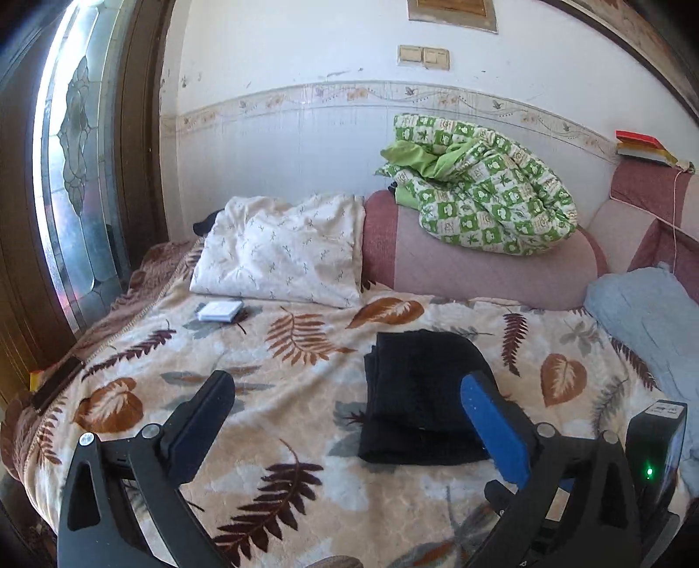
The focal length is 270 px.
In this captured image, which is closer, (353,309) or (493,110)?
(353,309)

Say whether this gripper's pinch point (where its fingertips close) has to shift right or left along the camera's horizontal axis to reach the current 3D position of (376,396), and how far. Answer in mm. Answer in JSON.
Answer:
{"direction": "right", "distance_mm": 32}

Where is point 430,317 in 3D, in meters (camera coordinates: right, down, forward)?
(0.168, 0.050, 0.533)

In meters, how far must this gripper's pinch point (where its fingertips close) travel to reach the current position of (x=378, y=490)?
0.190

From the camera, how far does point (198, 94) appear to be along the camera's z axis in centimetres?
75.2

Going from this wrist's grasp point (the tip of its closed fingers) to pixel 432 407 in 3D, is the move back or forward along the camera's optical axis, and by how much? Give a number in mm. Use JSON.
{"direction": "forward", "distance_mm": 130}

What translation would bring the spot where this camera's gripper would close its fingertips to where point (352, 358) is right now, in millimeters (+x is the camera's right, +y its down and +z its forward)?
(7, 67, 288)

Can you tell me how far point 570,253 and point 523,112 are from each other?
0.509 m

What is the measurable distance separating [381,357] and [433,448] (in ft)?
0.436

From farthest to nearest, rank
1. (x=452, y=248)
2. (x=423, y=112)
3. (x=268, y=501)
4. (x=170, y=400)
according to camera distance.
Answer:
(x=423, y=112)
(x=452, y=248)
(x=170, y=400)
(x=268, y=501)

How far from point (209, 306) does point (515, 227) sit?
671 millimetres

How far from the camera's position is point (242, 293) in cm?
53.8

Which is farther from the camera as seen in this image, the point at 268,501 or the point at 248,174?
the point at 248,174

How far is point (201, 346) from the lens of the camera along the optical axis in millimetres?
407

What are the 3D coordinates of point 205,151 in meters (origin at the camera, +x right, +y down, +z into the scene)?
(-0.576, -0.576, 0.866)

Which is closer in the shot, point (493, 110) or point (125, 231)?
point (493, 110)

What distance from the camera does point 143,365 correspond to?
332 millimetres

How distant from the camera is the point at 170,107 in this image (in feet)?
2.472

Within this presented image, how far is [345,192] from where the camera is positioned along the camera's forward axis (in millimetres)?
866

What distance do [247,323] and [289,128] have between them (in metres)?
0.702

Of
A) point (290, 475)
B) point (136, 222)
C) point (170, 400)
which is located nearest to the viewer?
point (290, 475)

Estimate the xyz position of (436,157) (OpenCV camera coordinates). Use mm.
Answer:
(210, -324, 559)

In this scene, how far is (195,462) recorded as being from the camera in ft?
0.221

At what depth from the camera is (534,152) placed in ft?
2.168

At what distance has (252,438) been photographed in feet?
0.859

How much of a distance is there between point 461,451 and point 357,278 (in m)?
0.437

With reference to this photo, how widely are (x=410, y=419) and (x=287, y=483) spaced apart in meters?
0.147
